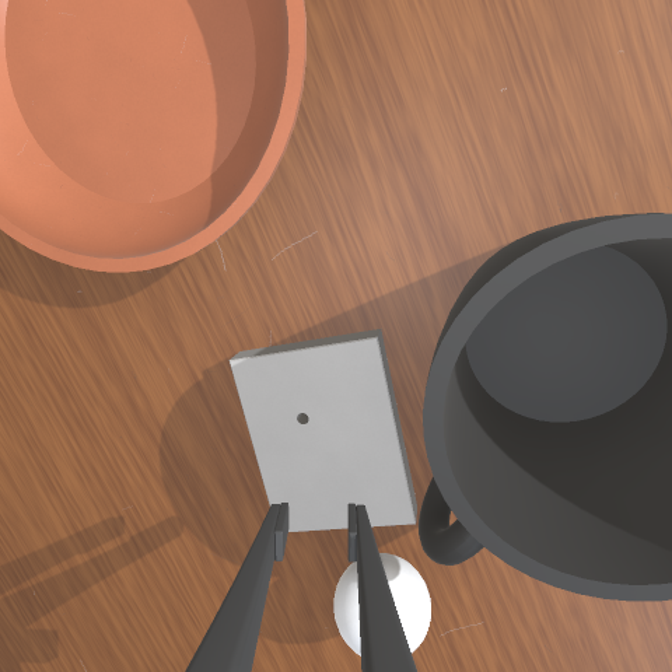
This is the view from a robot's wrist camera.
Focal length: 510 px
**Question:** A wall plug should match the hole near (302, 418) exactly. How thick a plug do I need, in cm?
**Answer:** 0.5 centimetres

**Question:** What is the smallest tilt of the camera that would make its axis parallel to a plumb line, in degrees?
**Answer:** 20°

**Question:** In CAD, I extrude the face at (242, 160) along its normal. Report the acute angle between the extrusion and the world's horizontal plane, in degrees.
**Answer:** 53°

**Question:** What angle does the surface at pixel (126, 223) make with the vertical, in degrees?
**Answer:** 53°

